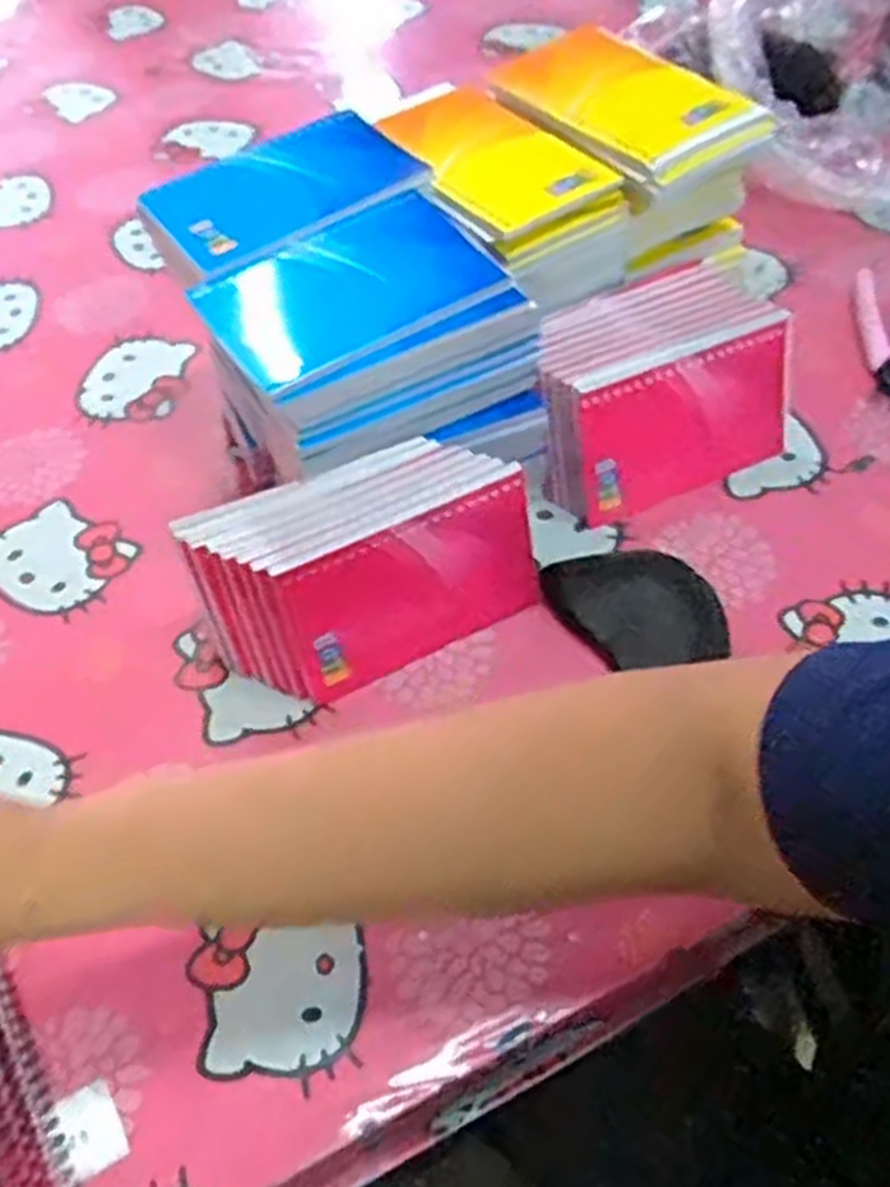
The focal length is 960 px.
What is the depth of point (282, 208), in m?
0.481
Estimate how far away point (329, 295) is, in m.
0.451
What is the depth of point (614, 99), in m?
0.520
